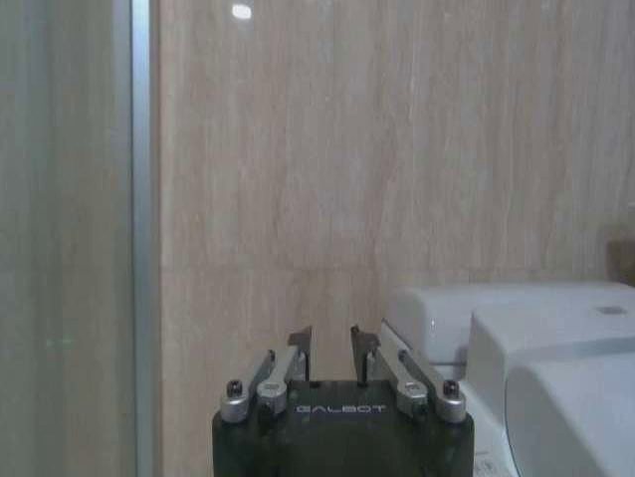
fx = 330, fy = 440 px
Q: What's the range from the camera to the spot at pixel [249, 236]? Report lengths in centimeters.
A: 54.2 cm
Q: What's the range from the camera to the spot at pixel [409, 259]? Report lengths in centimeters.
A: 61.4 cm
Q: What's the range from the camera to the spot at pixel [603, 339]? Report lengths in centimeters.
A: 35.3 cm
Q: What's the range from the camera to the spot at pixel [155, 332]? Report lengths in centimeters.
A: 50.8 cm
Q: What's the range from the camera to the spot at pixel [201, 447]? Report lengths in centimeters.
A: 54.1 cm
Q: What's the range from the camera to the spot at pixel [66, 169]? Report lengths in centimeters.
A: 43.8 cm
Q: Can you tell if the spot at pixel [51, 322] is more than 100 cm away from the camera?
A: no
